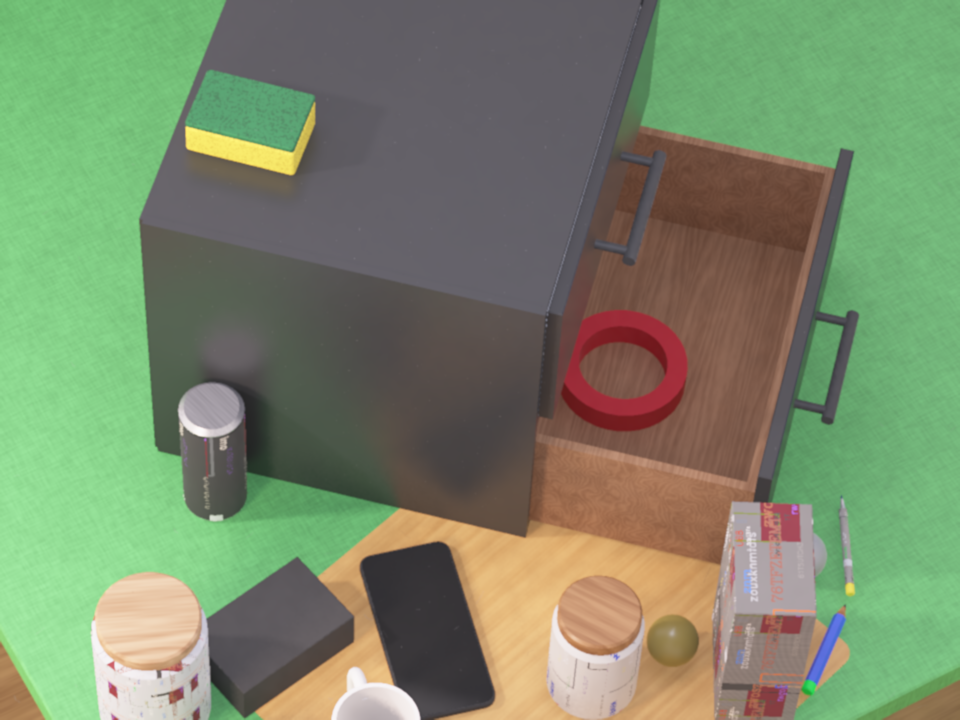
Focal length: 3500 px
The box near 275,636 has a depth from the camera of 2.8m.
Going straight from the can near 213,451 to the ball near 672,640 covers 0.4m.
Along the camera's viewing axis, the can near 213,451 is 2.8m out.
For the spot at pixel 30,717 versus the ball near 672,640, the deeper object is the spot at pixel 30,717.
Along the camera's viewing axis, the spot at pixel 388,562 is 2.9m out.
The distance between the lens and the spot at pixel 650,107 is 3.2m.
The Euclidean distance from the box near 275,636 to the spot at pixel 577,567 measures 0.3m.
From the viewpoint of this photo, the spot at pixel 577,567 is 2.9m away.
